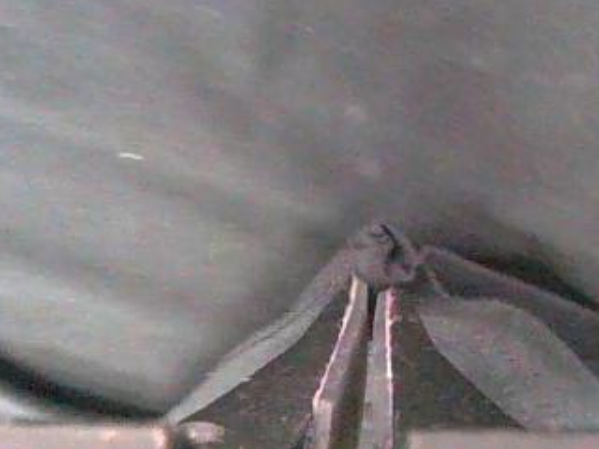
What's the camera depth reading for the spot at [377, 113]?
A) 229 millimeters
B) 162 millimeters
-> B)
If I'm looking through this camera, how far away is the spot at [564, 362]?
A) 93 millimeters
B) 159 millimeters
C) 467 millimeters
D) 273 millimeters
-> B)
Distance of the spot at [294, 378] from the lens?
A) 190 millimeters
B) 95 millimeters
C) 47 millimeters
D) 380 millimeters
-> B)
